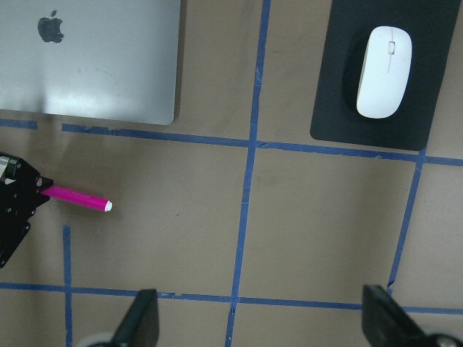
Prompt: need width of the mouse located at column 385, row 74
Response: Approximately 60 millimeters.

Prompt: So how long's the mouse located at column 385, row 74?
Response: Approximately 111 millimeters.

